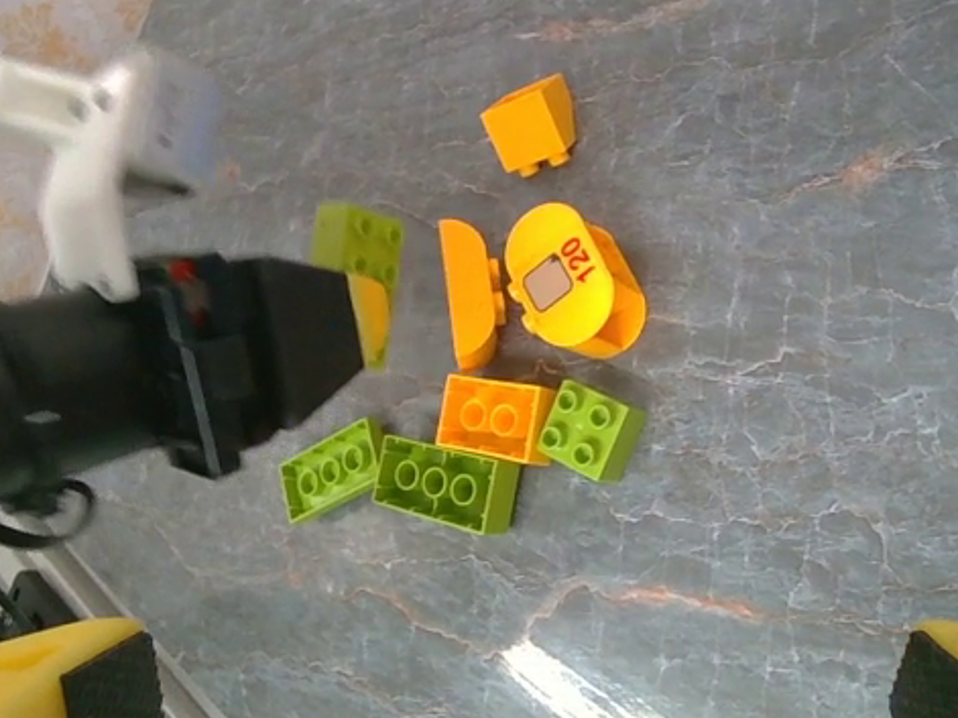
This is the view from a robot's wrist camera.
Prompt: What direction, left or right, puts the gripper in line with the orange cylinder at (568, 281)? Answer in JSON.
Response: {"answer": "right"}

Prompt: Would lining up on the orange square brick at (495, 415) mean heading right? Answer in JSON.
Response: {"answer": false}

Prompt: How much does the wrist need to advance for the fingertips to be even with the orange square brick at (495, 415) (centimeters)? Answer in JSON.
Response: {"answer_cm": 22.2}

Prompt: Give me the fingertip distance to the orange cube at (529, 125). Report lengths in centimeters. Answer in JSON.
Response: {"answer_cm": 29.1}

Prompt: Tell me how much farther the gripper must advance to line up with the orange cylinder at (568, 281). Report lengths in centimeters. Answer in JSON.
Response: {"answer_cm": 22.8}

